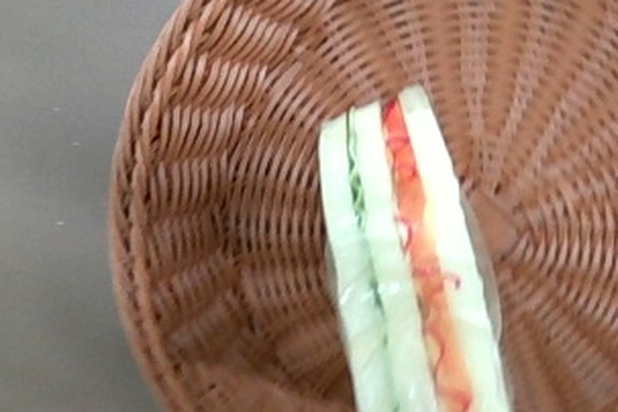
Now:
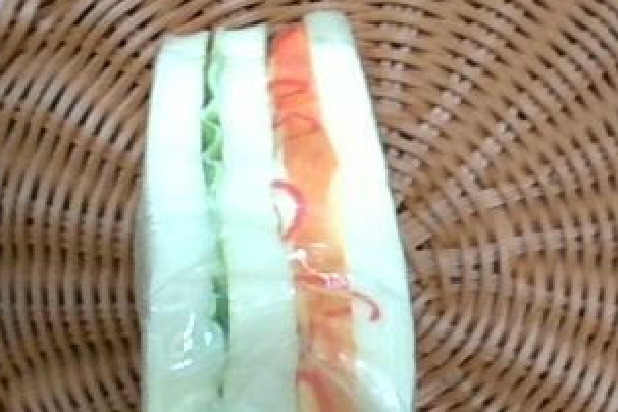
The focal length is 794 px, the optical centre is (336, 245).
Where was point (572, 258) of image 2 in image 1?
[614, 196]
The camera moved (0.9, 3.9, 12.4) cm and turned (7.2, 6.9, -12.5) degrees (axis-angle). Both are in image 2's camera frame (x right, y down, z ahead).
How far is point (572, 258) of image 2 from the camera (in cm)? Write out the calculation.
In image 1: (614, 196)
Lens distortion: small
With the camera's turn undone = (614, 196) rotated by (-7.2, -6.9, 12.5) degrees = (505, 345)
Parallax in y = 345 − 258 = 87 px
Pixels from centre = 345 − 245 = 100 px
Depth = (focal length × move down − pixels from centre × move ahead) ÷ parallax = (794 × 3.9 − 100 × 12.4) ÷ 87 = (3096.6 − 1240) ÷ 87 = 1856.6 ÷ 87 = 21.3 cm
